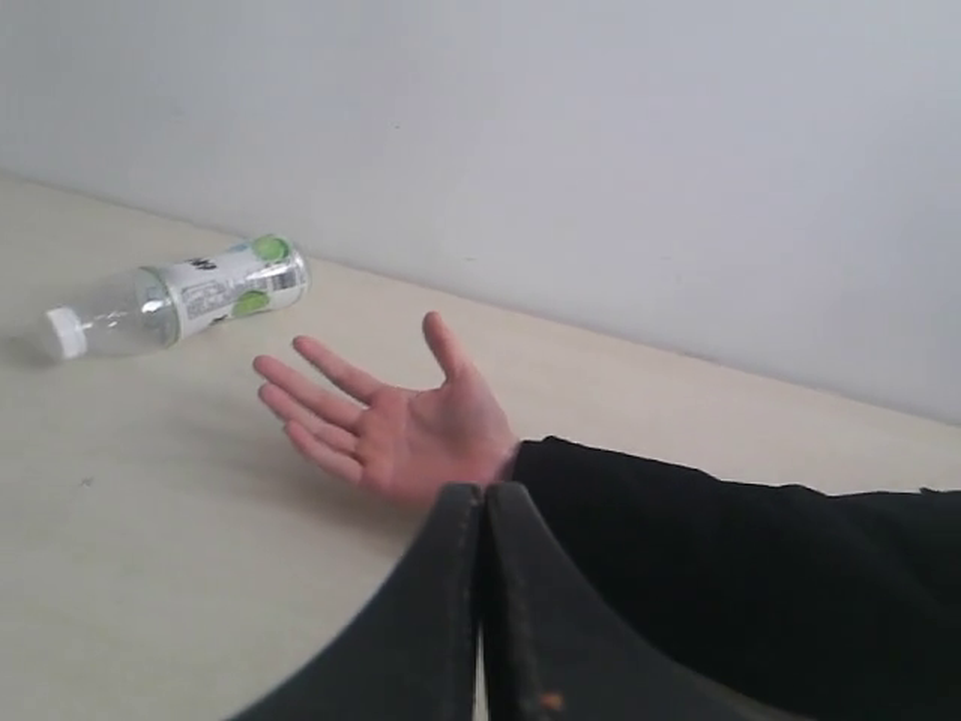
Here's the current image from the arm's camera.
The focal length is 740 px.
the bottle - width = 61 mm
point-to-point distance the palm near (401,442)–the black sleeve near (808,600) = 244 mm
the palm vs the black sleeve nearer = the black sleeve
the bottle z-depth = 612 mm
